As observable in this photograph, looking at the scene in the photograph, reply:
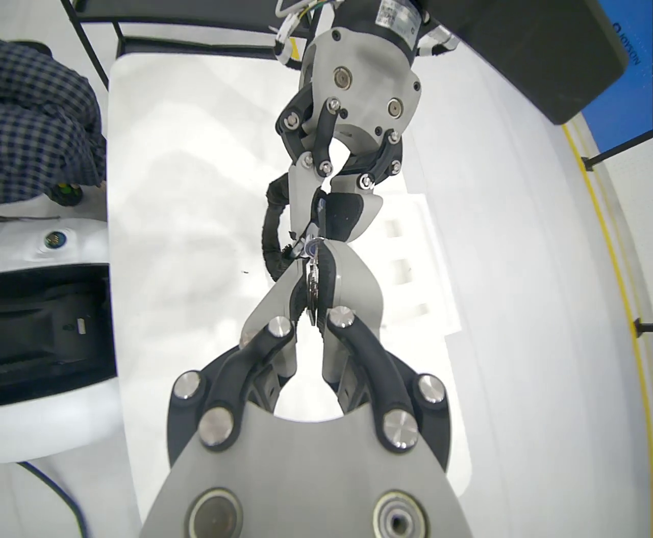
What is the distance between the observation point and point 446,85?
5.358 ft

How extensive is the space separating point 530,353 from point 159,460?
1.858 m

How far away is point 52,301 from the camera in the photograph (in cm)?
60.7

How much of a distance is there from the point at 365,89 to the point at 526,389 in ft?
6.144

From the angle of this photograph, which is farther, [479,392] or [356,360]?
[479,392]

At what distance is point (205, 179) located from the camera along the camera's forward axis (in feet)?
1.480

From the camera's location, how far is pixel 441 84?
5.294ft

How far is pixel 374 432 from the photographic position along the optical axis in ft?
0.189

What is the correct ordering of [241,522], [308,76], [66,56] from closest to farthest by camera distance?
[241,522] < [308,76] < [66,56]

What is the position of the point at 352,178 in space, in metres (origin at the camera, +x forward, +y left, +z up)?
(0.164, -0.024, 0.056)

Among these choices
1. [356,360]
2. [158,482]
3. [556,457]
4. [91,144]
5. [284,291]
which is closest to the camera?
[356,360]

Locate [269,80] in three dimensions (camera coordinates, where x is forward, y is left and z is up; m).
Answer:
(0.531, 0.103, 0.405)

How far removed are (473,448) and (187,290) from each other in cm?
153.5

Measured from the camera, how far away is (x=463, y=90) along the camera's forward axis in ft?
5.494

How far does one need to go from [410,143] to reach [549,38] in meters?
1.574

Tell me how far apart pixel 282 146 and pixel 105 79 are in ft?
3.236

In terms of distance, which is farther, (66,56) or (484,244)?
(484,244)

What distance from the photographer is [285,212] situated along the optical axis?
48.8cm

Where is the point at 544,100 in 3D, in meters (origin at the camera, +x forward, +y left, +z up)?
(0.082, -0.087, 0.061)

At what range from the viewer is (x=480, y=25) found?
0.064 metres

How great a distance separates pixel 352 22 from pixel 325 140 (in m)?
0.072

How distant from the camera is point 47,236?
0.557 metres

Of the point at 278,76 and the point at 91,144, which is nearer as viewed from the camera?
the point at 278,76
